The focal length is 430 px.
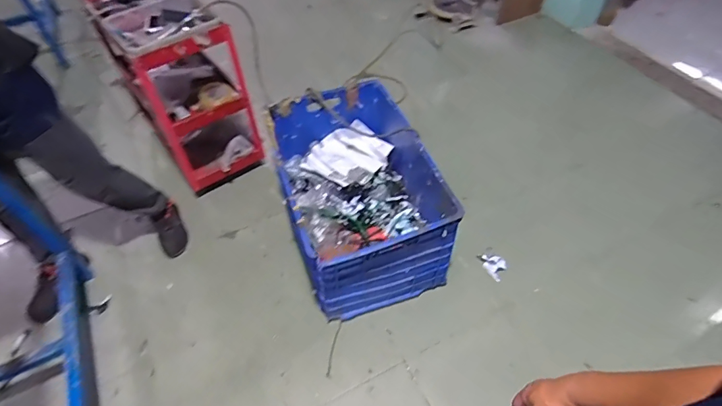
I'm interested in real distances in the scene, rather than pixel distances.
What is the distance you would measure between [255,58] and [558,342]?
177.0 centimetres

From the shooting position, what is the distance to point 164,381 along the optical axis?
1.442 metres

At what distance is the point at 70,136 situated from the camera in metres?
1.311

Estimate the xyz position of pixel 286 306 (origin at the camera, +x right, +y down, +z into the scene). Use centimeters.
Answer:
(-27.2, 38.1, 157.3)

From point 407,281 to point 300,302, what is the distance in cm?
40.6

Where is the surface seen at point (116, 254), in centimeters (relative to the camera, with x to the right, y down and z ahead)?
(-101.5, 21.2, 178.3)

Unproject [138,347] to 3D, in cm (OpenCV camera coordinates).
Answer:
(-79.3, 51.4, 152.9)

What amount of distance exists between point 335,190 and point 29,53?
3.353 feet

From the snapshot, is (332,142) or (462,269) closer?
(462,269)

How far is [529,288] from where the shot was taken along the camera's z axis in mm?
1644

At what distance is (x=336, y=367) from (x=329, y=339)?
97mm

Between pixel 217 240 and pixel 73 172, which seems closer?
pixel 73 172

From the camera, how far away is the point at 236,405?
1372 millimetres

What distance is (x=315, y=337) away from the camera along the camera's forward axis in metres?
1.507

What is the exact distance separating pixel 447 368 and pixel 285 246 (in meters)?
0.765

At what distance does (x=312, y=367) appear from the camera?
1447mm

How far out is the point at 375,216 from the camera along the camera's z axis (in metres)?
1.656

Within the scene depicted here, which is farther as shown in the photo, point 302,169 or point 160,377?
point 302,169

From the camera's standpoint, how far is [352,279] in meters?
1.384

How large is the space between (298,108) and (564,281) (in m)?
1.262

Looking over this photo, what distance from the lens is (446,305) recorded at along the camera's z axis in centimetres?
159.3
